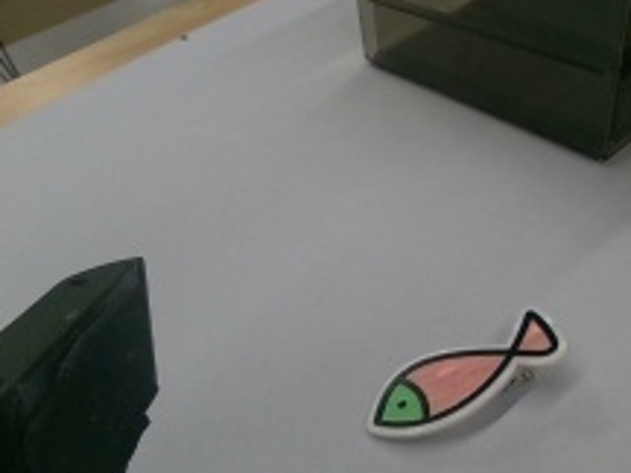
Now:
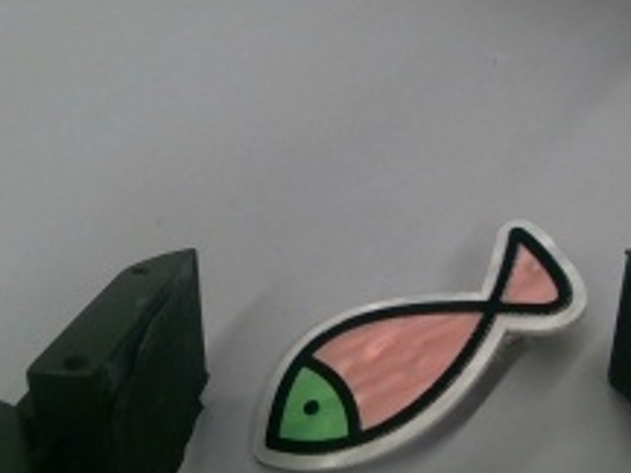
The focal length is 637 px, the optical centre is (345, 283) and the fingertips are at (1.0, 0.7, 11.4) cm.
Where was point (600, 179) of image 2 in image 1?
[594, 292]
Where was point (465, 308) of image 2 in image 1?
[496, 353]
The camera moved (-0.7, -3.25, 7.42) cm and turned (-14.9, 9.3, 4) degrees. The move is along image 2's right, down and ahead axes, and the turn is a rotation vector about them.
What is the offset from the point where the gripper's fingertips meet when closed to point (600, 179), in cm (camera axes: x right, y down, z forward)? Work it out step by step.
Match in image 1: (594, 292)
Lens distortion: small
With the camera's turn undone = (594, 292) rotated by (14.9, -9.3, -4) degrees = (481, 113)
Disparity in x = 481 − 600 = -119 px
Pixels from centre = 481 − 345 = 136 px
Depth = (focal length × move right − pixels from centre × move ahead) ÷ disparity = (637 × (-0.7) − 136 × 7.42) ÷ (-119) = (-445.9 − 1009.12) ÷ (-119) = -1455.02 ÷ (-119) = 12.2 cm
Right of the camera = (x − centre x) × depth ÷ focal length = (600 − 345) × 12.2 ÷ 637 = 4.9 cm
Down from the camera = (y − centre y) × depth ÷ focal length = (179 − 283) × 12.2 ÷ 637 = -2.0 cm
Offset = (right, down, depth) − fingertips = (4.9, -2.0, 12.2) − (1.0, 0.7, 11.4) = (3.9, -2.7, 0.8) cm
Is that point where the fingertips would close? no
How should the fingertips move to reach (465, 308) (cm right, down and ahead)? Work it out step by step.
Match in image 1: (496, 353)
Lens distortion: small
With the camera's turn undone = (496, 353) rotated by (14.9, -9.3, -4) degrees = (389, 179)
Disparity in y = 179 − 308 = -129 px
Pixels from centre = 179 − 283 = -104 px
Depth = (focal length × move down − pixels from centre × move ahead) ÷ disparity = (637 × (-3.25) − (-104) × 7.42) ÷ (-129) = (-2070.25 − (-771.68)) ÷ (-129) = -1298.57 ÷ (-129) = 10.1 cm
Right of the camera = (x − centre x) × depth ÷ focal length = (465 − 345) × 10.1 ÷ 637 = 1.9 cm
Down from the camera = (y − centre y) × depth ÷ focal length = (308 − 283) × 10.1 ÷ 637 = 0.4 cm
Offset = (right, down, depth) − fingertips = (1.9, 0.4, 10.1) − (1.0, 0.7, 11.4) = (0.9, -0.3, -1.3) cm
Is that point where the fingertips would close? yes
